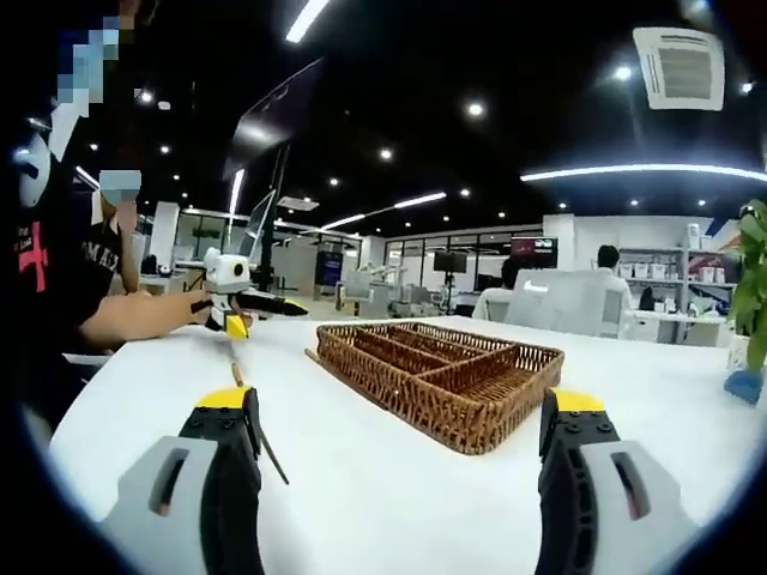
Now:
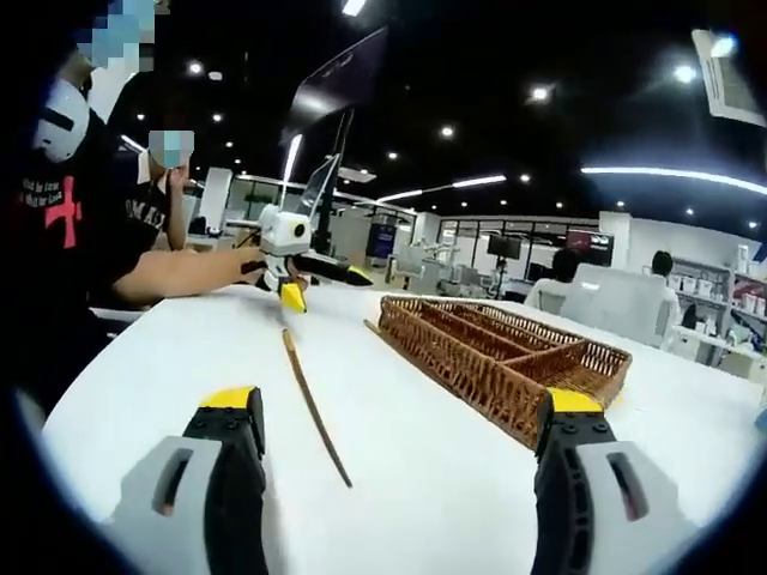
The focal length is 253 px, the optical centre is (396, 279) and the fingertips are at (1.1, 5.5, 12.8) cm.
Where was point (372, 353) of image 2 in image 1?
[311, 380]
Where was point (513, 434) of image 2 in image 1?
[435, 436]
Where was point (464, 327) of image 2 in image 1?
[393, 347]
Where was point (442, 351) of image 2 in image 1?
[368, 371]
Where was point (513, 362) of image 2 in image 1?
[430, 374]
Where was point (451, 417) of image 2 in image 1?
[378, 427]
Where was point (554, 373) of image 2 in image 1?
[483, 378]
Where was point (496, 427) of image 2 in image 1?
[420, 432]
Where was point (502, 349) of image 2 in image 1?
[428, 363]
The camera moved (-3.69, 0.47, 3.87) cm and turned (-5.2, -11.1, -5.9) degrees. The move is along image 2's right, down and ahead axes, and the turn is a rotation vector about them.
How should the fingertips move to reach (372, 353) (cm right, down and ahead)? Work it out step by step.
Match in image 1: (311, 380)
Lens distortion: too large to triangulate
Estimated depth ≈ 31.7 cm
Right of the camera ≈ -3.2 cm
Down from the camera ≈ 9.6 cm
From the fingertips = (right, down, depth) - fingertips = (-3.2, 9.6, 31.7) - (1.1, 5.5, 12.8) = (-4.3, 4.1, 18.9) cm
Between the fingers? no
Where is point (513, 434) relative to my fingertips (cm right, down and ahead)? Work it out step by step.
Match in image 1: (435, 436)
Lens distortion: too large to triangulate
Estimated depth ≈ 16.4 cm
Right of the camera ≈ 9.7 cm
Down from the camera ≈ 12.8 cm
From the fingertips = (right, down, depth) - fingertips = (9.7, 12.8, 16.4) - (1.1, 5.5, 12.8) = (8.6, 7.3, 3.6) cm
Between the fingers? no
